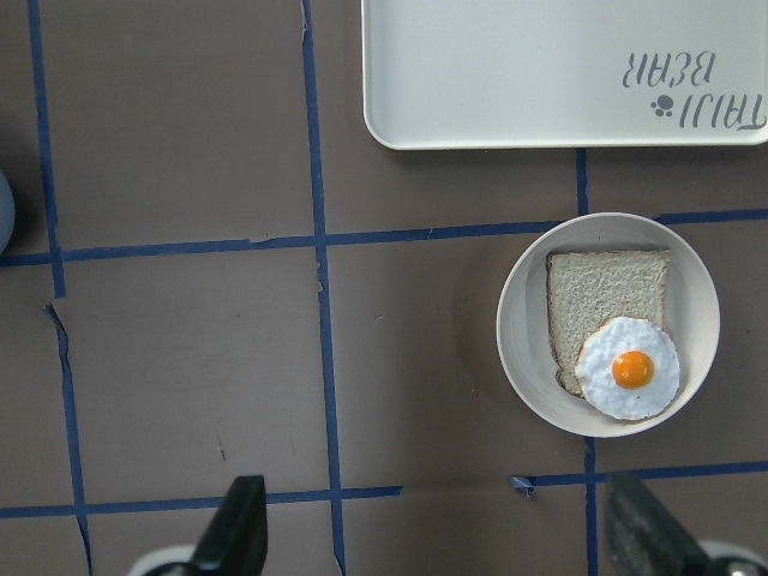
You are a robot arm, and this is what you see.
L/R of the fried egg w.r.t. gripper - Right
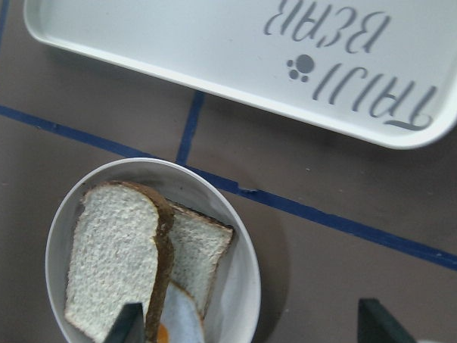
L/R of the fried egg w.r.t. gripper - Left
